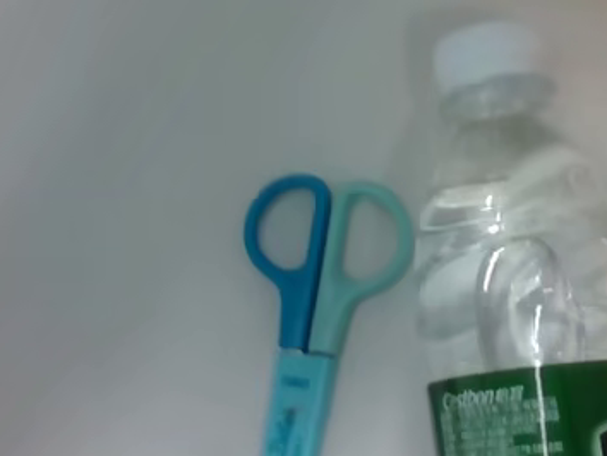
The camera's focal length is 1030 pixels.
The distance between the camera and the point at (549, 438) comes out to 0.243 m.
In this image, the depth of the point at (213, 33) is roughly 0.350 m.
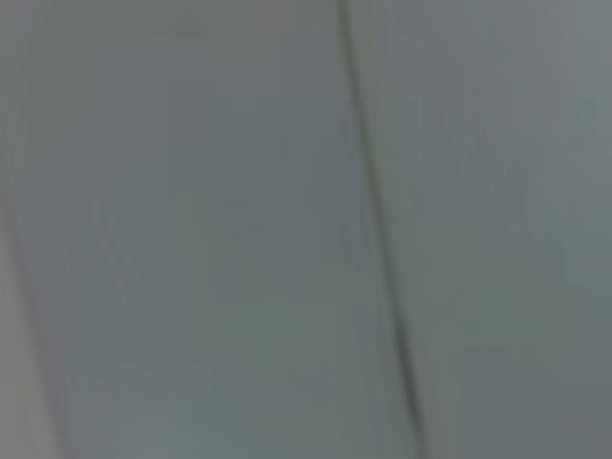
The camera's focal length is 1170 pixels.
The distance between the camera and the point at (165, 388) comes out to 0.739 m.
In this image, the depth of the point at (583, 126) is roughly 0.442 m.
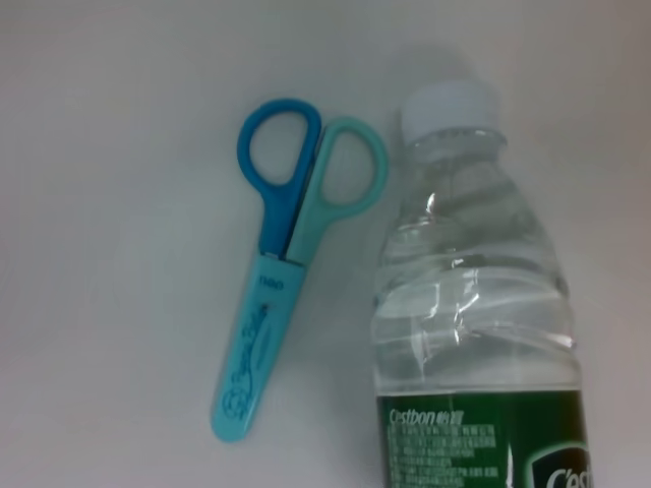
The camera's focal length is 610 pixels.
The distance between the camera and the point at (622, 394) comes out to 0.229 m.
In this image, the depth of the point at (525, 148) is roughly 0.222 m.
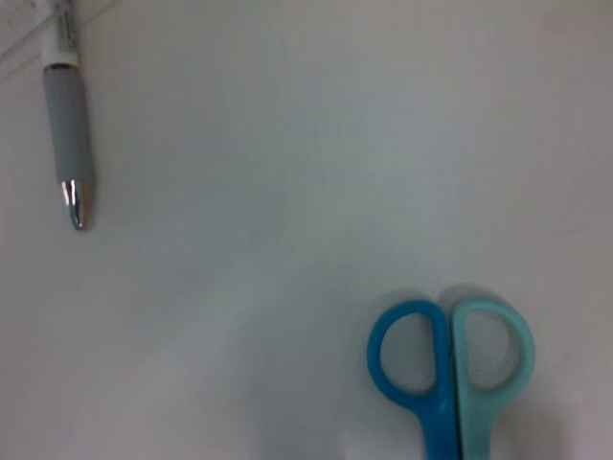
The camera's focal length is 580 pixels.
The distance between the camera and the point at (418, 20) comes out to 0.203 m.
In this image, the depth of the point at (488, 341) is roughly 0.193 m.
